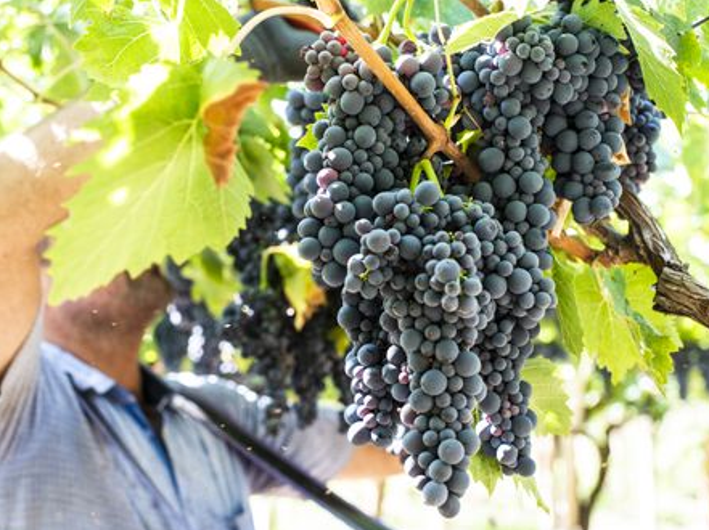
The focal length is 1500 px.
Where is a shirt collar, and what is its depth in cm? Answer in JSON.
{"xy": [106, 383], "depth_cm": 167.0}
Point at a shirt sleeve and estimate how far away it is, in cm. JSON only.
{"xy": [288, 437], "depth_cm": 196.3}
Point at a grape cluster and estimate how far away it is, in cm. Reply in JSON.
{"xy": [423, 330], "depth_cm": 89.7}
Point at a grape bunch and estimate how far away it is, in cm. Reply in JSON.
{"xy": [587, 119], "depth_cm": 96.4}
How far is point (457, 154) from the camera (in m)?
0.954
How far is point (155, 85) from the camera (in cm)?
83.8
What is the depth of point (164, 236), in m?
0.845
